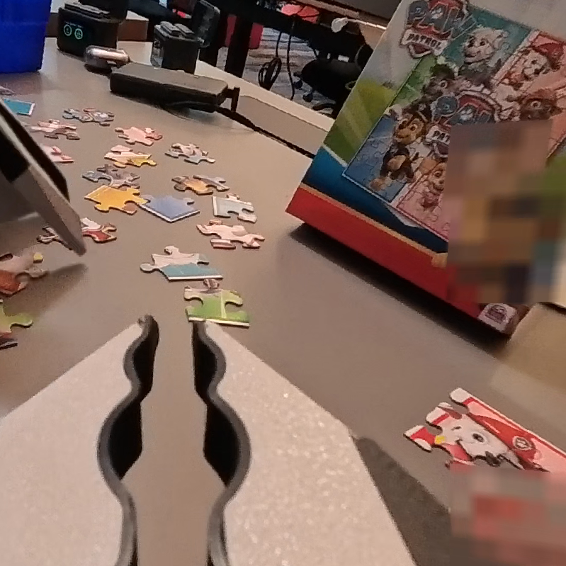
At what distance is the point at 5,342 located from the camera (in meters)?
0.257

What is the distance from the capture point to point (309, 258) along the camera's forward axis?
43.8 centimetres

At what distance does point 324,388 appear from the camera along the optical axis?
1.001 ft

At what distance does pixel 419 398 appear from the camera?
1.058ft

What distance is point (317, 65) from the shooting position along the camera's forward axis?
8.077 ft
